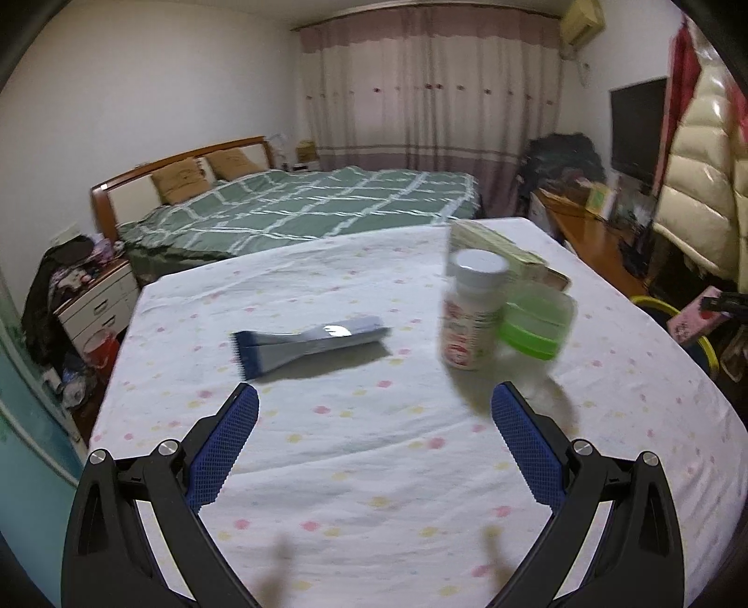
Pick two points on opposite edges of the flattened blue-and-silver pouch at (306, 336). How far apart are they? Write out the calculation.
Real size ≈ 12.1 cm
Edges: (236, 358), (375, 316)
Apparent size = √((375 − 236)² + (358 − 316)²) = 145 px
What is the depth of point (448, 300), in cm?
19.7
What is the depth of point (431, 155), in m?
2.705
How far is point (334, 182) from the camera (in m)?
1.863
